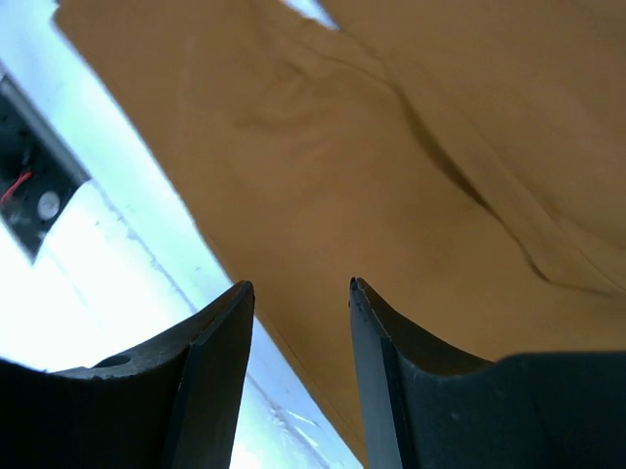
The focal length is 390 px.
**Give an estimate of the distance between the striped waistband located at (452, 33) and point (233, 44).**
No striped waistband in this image

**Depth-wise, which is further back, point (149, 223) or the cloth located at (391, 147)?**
Point (149, 223)

